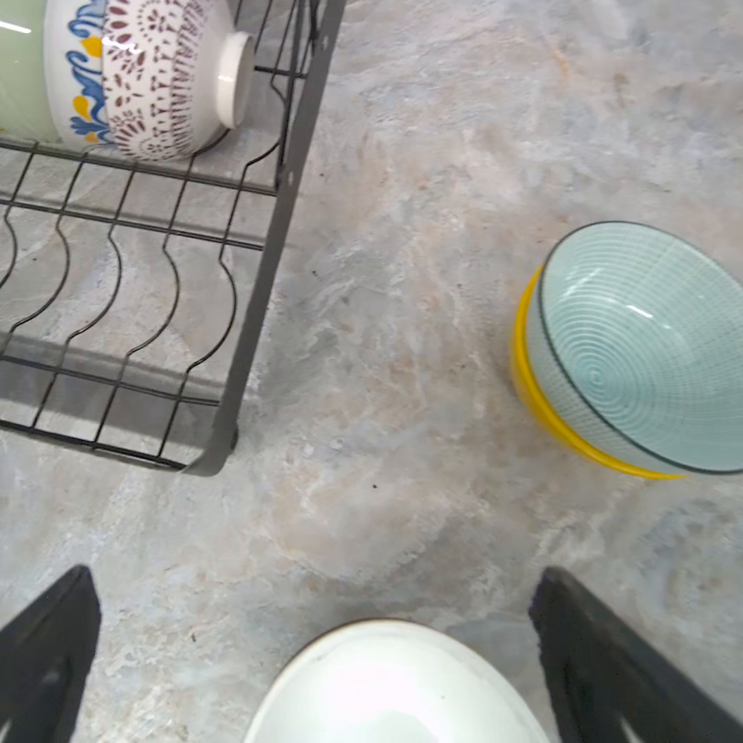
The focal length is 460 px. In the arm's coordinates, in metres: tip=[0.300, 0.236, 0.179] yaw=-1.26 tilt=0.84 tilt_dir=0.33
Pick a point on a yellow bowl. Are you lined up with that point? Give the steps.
Yellow bowl: at (547, 411)
Spot straight below the gripper: (330, 552)
Error right in the picture ≈ 0.101 m
Error up in the picture ≈ 0.059 m
Picture right, in the arm's axes = (cos(yaw), sin(yaw)) = (cos(-1.26), sin(-1.26)) = (0.306, -0.952)
Picture up, in the arm's axes = (-sin(yaw), cos(yaw)) = (0.952, 0.306)
Move = error right · picture right + error up · picture up = 0.101 · (0.306, -0.952) + 0.059 · (0.952, 0.306) = (0.087, -0.078) m
Goal = tip + move = (0.300, 0.236) + (0.087, -0.078) = (0.387, 0.158) m
Distance to move = √(0.087² + (-0.078)²) = 0.117 m
Lined up (within 0.02 m)? 0.117 ≥ 0.02, so no
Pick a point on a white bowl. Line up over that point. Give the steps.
White bowl: at (396, 689)
Spot straight below the gripper: (330, 552)
Error right in the picture ≈ 0.030 m
Error up in the picture ≈ -0.051 m
Picture right, in the arm's axes = (cos(yaw), sin(yaw)) = (cos(-1.26), sin(-1.26)) = (0.306, -0.952)
Picture up, in the arm's axes = (-sin(yaw), cos(yaw)) = (0.952, 0.306)
Move = error right · picture right + error up · picture up = 0.030 · (0.306, -0.952) + (-0.051) · (0.952, 0.306) = (-0.039, -0.044) m
Goal = tip + move = (0.300, 0.236) + (-0.039, -0.044) = (0.261, 0.192) m
Distance to move = √((-0.039)² + (-0.044)²) = 0.059 m
Lined up before the move (within 0.02 m)? 0.059 ≥ 0.02, so no
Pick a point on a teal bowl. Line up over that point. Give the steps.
Teal bowl: at (661, 352)
Spot straight below the gripper: (330, 552)
Error right in the picture ≈ 0.177 m
Error up in the picture ≈ 0.094 m
Picture right, in the arm's axes = (cos(yaw), sin(yaw)) = (cos(-1.26), sin(-1.26)) = (0.306, -0.952)
Picture up, in the arm's axes = (-sin(yaw), cos(yaw)) = (0.952, 0.306)
Move = error right · picture right + error up · picture up = 0.177 · (0.306, -0.952) + 0.094 · (0.952, 0.306) = (0.144, -0.140) m
Goal = tip + move = (0.300, 0.236) + (0.144, -0.140) = (0.444, 0.096) m
Distance to move = √(0.144² + (-0.140)²) = 0.201 m
Lined up before the move (within 0.02 m)? 0.201 ≥ 0.02, so no
